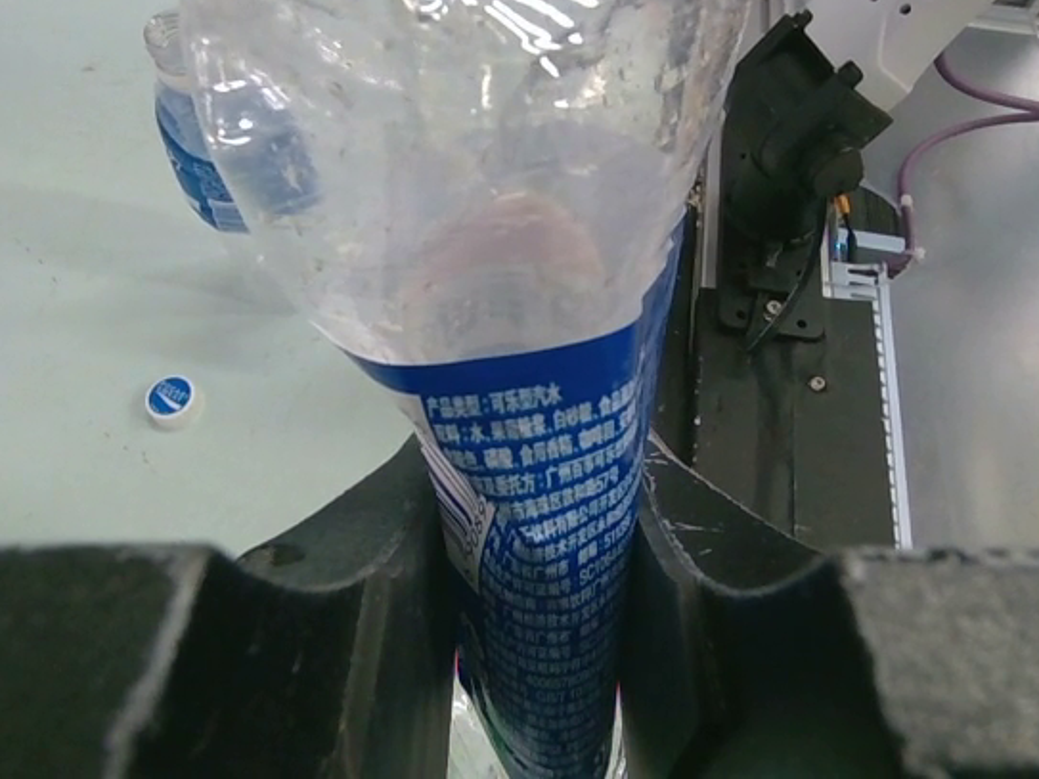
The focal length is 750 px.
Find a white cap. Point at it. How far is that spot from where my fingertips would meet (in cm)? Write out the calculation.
Where the fingertips would meet: at (540, 414), depth ~ 14.9 cm
White cap: at (171, 404), depth ~ 44.5 cm
Ahead = object depth - fingertip depth = 44.5 - 14.9 = 29.6 cm
Right of the fingertips ~ -22.5 cm
Down from the fingertips ~ 3.0 cm
Straight-line distance = sqrt(ahead**2 + right**2 + down**2) = sqrt(29.6**2 + (-22.5)**2 + 3.0**2) = 37.3 cm
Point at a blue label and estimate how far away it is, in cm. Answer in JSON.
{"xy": [532, 439], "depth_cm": 7.8}
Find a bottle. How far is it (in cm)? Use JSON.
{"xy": [494, 43], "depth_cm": 7.7}
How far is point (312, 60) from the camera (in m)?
0.077
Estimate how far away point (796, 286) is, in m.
0.497
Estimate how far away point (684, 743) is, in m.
0.068
